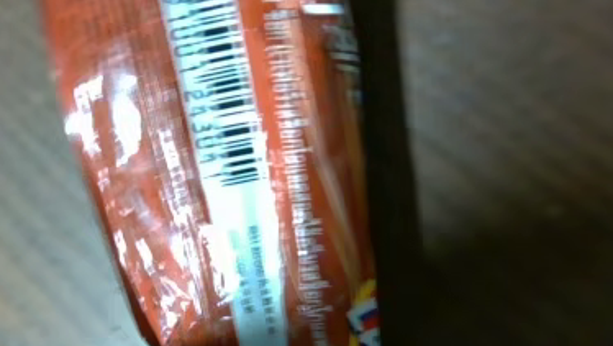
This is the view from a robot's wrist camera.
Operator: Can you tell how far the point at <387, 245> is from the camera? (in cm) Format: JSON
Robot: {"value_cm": 9.0}
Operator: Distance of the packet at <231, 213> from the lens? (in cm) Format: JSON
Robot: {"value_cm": 7.5}
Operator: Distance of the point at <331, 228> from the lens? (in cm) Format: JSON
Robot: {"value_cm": 7.7}
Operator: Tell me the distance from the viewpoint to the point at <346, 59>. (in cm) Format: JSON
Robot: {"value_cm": 7.7}
